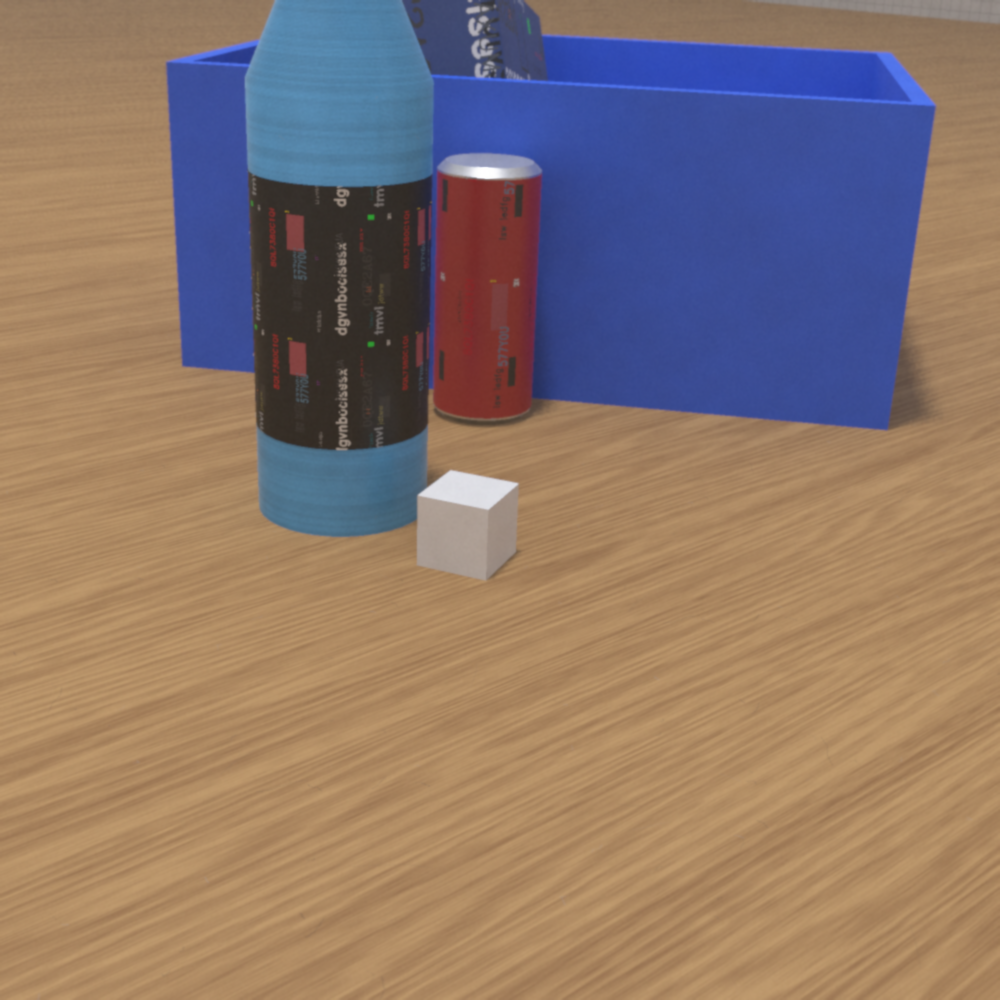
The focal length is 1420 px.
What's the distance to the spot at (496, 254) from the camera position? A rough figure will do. Approximately 71 centimetres.
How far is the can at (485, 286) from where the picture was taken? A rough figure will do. Approximately 72 centimetres.
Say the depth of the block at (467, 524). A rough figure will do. Approximately 57 centimetres.
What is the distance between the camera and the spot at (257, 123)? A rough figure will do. Approximately 56 centimetres.
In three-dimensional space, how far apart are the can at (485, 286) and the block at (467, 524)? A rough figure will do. Approximately 19 centimetres.
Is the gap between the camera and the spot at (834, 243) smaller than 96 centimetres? Yep.
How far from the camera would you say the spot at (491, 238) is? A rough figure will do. Approximately 71 centimetres.
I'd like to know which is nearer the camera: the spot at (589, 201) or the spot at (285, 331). The spot at (285, 331).
